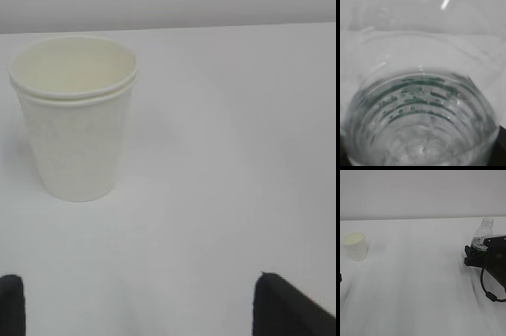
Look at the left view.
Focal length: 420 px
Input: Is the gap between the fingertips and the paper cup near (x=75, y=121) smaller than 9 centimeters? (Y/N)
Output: N
